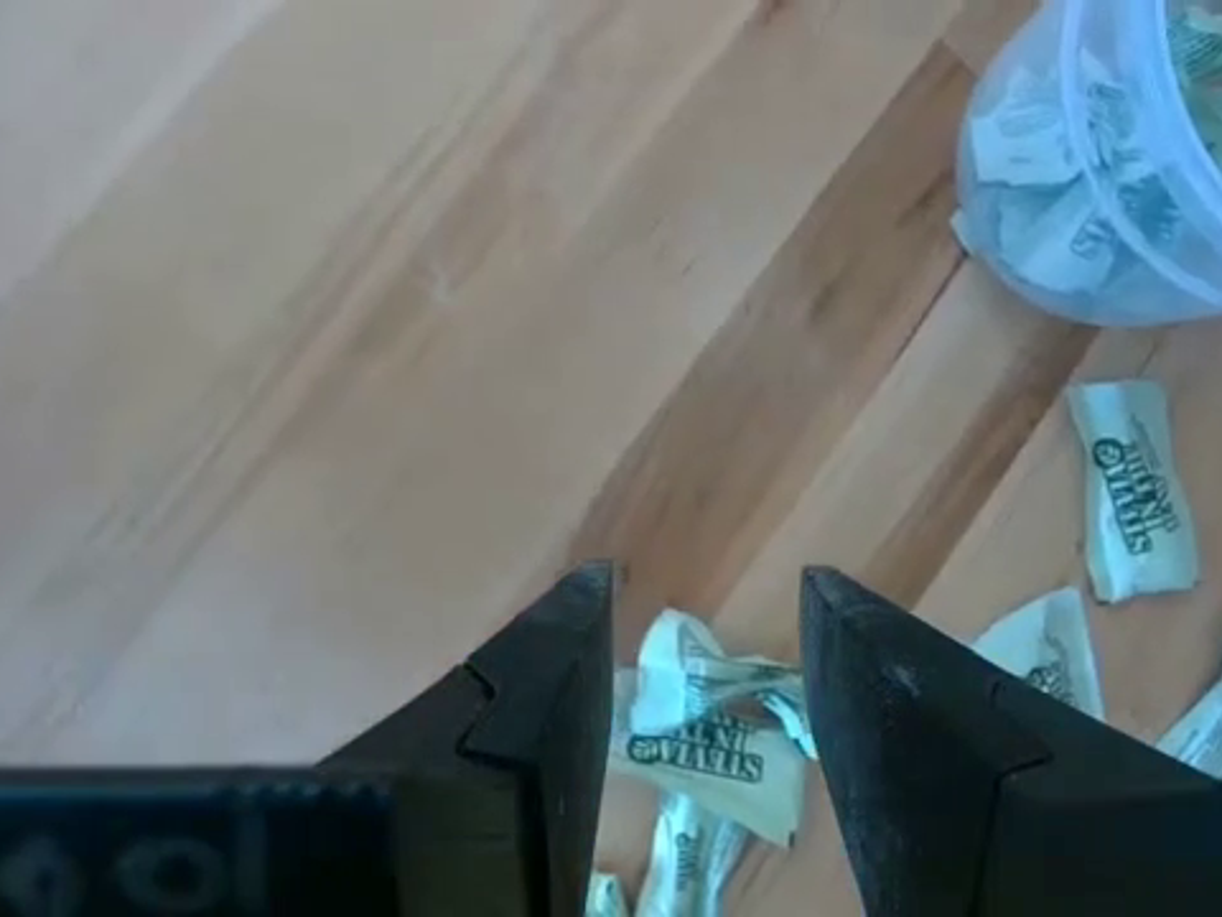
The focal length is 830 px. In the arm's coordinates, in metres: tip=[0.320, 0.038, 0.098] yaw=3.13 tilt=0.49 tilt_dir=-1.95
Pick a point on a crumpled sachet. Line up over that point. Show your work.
Crumpled sachet: at (698, 727)
Where the gripper would land: (609, 584)
Offset right in the picture ≈ 0.022 m
Offset up in the picture ≈ -0.035 m
Picture right, in the arm's axes = (cos(yaw), sin(yaw)) = (cos(3.13), sin(3.13)) = (-1.000, 0.012)
Picture up, in the arm's axes = (-sin(yaw), cos(yaw)) = (-0.012, -1.000)
Move = offset right × picture right + offset up × picture up = 0.022 × (-1.000, 0.012) + (-0.035) × (-0.012, -1.000) = (-0.022, 0.035) m
New position = tip + move = (0.320, 0.038) + (-0.022, 0.035) = (0.298, 0.073) m
Distance to move = √((-0.022)² + 0.035²) = 0.041 m
Lined up before moving (within 0.02 m)? 0.041 ≥ 0.02, so no
